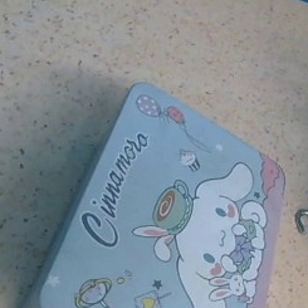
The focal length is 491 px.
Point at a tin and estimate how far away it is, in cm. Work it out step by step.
Location: (166, 267)
Edge pixels: (71, 208), (264, 304)
Size in pixels = sqrt((264 - 71)**2 + (304 - 208)**2) = 216 px
Real size ~ 12.9 cm
Distance from the camera = focal length * real size / size in pixels = 491 * 12.9 / 216 = 29.3 cm
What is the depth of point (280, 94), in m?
0.53
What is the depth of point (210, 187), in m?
0.32
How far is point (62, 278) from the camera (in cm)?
24.3
